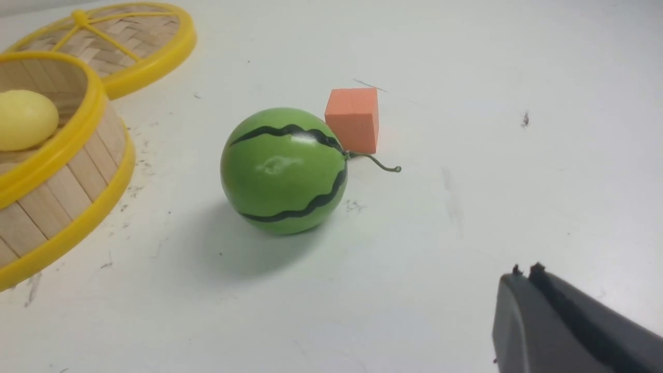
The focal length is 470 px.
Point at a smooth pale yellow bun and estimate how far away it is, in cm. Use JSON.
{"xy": [28, 112], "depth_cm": 34.8}
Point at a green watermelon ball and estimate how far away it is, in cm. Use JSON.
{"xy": [284, 158], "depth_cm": 25.3}
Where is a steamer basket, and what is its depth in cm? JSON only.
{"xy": [65, 177], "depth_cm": 30.0}
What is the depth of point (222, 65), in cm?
48.6
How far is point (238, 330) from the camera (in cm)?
25.4
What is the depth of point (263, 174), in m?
0.25
